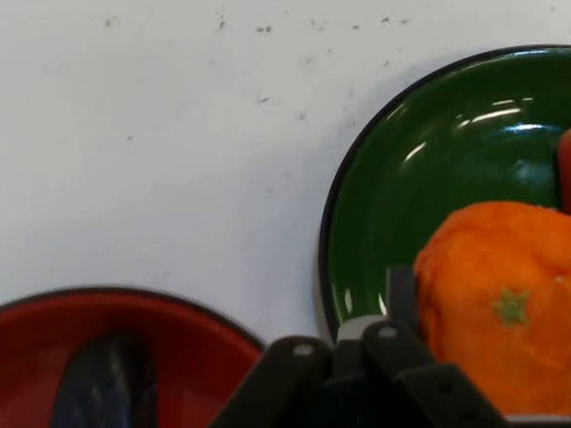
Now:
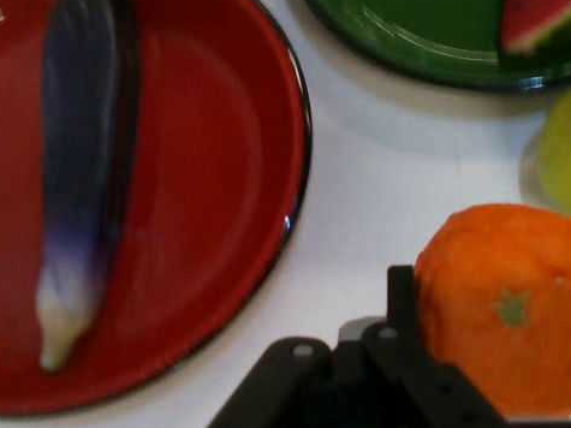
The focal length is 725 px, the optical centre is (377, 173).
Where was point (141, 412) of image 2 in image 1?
out of view
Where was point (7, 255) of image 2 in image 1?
out of view
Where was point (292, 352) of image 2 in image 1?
on the gripper
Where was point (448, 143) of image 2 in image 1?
out of view
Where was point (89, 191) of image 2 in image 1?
out of view
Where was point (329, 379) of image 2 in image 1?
on the gripper
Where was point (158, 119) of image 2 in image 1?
out of view
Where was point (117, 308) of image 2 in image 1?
out of view
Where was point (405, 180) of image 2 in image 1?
out of view
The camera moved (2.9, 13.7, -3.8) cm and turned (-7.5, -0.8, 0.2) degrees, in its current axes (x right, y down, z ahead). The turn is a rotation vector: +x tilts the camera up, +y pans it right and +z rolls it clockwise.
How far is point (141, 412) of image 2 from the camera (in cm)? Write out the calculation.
Match in image 1: out of view, so can't triangulate
Depth by eye ≈ 33.9 cm
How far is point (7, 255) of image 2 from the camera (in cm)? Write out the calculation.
Match in image 1: out of view, so can't triangulate
Depth by eye ≈ 36.5 cm
